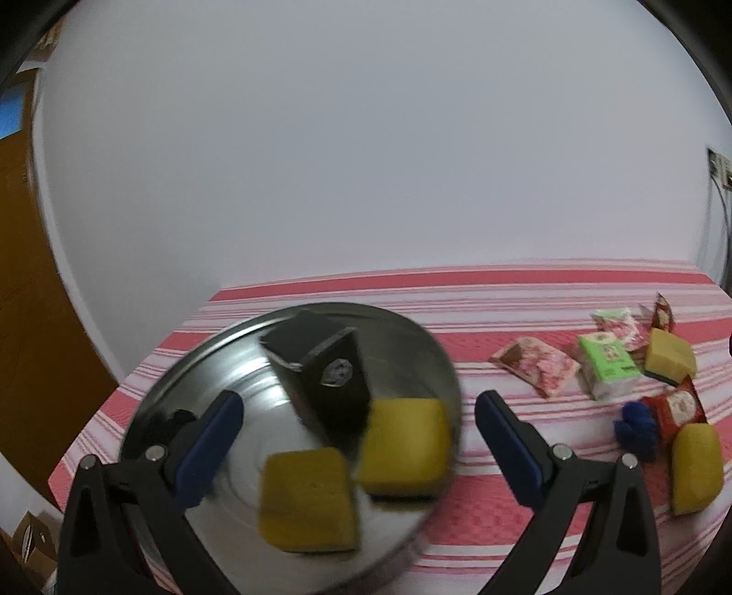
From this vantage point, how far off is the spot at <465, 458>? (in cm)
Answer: 17 centimetres
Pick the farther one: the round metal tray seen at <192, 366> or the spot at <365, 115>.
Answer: the spot at <365, 115>
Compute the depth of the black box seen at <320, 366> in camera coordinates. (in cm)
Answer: 16 centimetres
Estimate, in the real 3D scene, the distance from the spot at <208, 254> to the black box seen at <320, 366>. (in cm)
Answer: 53 centimetres
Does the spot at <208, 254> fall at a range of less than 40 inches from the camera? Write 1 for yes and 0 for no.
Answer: 1
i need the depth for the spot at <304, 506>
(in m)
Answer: 0.13 metres
